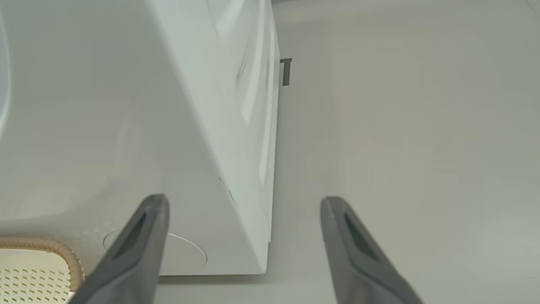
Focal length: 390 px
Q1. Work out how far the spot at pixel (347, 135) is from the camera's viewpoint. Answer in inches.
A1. Depth: 25.1 inches.

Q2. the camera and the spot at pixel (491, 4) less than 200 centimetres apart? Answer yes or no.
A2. Yes.

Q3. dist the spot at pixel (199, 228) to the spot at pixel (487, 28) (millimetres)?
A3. Best guess: 687 millimetres.

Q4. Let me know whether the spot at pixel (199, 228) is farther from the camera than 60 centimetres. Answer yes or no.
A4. No.

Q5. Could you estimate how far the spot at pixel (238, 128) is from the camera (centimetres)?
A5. Roughly 37.2 centimetres from the viewpoint.

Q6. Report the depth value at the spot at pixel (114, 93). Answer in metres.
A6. I'd say 0.254 metres.

